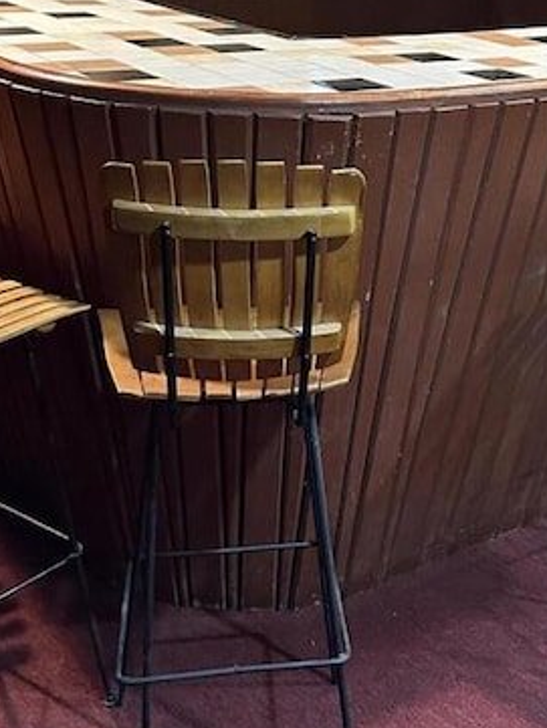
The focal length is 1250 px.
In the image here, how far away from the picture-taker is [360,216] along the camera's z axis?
1864 mm

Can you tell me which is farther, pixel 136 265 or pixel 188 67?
pixel 188 67

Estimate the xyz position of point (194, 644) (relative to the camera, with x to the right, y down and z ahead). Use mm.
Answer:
(-151, 552, 2636)

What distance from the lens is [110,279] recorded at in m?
2.28

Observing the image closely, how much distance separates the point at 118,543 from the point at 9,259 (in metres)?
0.64

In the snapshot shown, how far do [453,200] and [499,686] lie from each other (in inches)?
38.0

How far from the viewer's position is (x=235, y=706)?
8.13 ft

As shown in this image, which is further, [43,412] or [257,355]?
[43,412]

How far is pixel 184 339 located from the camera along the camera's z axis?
188 cm

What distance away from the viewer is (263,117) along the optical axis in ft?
6.67

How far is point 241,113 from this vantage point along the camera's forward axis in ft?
6.65

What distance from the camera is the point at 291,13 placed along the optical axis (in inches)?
186

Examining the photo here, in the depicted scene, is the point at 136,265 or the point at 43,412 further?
the point at 43,412

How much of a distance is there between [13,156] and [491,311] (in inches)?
38.3

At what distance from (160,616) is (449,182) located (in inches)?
43.9

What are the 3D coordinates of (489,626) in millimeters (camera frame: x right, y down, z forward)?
(456, 544, 2682)

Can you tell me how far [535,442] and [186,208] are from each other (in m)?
1.31

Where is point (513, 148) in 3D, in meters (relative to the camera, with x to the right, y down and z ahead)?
(0.44, -0.40, 2.25)

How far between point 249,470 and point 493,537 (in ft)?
2.47

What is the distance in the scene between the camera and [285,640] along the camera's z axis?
265cm

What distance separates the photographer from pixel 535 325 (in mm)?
2593
